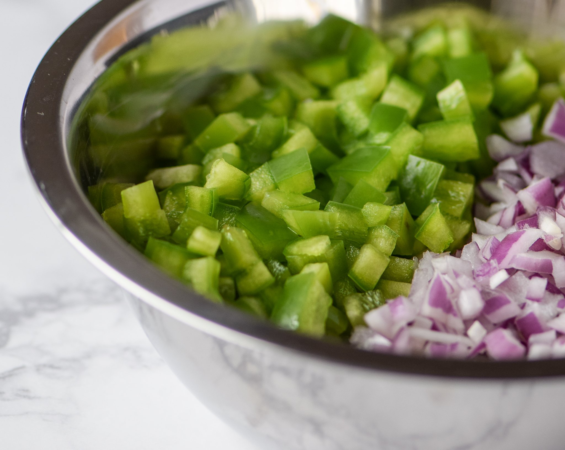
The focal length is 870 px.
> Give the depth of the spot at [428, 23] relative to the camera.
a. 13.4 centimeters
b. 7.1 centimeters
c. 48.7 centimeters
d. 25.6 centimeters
d.
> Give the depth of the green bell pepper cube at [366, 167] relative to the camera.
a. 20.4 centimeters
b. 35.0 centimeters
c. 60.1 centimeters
a.
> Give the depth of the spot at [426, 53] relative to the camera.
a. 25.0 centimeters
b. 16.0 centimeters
a.
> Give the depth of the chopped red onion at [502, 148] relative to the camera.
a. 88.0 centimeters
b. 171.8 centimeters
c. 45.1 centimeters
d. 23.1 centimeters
d.
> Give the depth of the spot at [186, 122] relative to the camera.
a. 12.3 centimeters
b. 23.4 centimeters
b.
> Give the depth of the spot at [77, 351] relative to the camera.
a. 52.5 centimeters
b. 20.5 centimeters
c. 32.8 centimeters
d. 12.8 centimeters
b.
